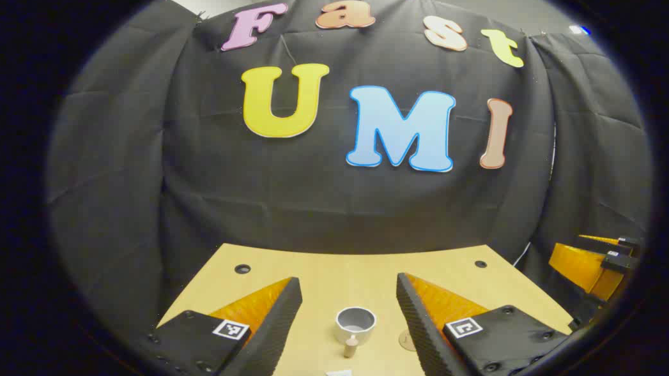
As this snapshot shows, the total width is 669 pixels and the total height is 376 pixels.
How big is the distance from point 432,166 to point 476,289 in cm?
46.5

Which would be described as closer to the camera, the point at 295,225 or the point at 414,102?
the point at 414,102

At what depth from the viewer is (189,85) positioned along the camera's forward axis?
0.55m

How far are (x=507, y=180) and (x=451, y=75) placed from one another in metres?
0.49

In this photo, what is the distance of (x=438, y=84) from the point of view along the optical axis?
49.7 cm

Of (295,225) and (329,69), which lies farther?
(295,225)

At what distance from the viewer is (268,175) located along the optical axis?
2.070ft

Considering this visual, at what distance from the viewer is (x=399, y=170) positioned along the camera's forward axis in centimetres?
59.7

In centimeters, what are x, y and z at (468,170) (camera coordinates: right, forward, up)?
(44.8, 57.3, 6.4)

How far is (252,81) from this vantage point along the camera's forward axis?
1.772 ft

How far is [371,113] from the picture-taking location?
549 millimetres

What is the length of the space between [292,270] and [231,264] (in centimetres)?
20.7

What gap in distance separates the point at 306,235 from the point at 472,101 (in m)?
0.78

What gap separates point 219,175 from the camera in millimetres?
644

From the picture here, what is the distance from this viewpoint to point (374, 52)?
1.600 ft

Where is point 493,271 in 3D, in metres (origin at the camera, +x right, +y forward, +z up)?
(0.536, 0.475, -0.332)

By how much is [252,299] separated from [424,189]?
614 millimetres

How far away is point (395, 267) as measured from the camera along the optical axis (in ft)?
1.96

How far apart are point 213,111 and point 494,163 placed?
100.9 cm

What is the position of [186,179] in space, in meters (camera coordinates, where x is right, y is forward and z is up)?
(-0.596, 0.659, 0.033)
